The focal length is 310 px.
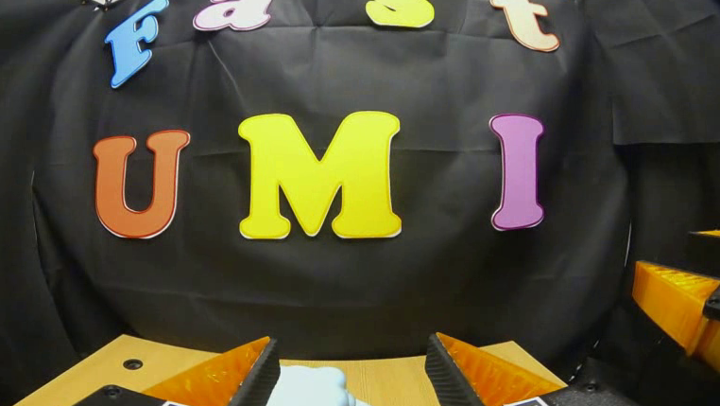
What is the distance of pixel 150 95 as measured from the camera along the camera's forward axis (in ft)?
1.86

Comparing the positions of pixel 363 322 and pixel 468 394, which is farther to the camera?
pixel 363 322

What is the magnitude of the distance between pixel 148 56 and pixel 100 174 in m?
0.38

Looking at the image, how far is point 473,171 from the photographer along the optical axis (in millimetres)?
612

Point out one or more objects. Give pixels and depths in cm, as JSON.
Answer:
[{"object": "wooden table", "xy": [397, 393], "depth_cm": 48.1}]

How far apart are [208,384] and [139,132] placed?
2.414 ft

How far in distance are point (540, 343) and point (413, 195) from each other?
58.7 cm

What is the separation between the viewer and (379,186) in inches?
23.50

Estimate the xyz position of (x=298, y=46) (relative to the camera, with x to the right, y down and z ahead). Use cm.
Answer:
(-14.0, -40.7, 59.3)

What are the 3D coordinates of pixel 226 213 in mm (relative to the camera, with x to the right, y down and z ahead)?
(-277, 23, 577)

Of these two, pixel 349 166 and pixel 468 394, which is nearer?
pixel 468 394

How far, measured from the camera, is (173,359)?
0.52 meters

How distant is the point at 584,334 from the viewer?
618mm

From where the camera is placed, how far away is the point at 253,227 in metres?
0.58

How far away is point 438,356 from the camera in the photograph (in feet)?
0.38

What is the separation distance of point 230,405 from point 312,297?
545 millimetres

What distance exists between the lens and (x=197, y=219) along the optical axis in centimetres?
57.4
